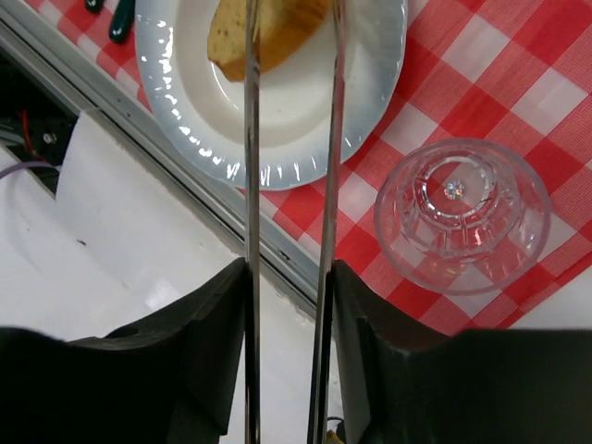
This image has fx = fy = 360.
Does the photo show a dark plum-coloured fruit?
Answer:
no
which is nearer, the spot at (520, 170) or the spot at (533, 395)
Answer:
the spot at (533, 395)
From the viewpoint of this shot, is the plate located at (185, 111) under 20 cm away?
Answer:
no
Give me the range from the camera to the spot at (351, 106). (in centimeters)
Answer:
about 24 cm
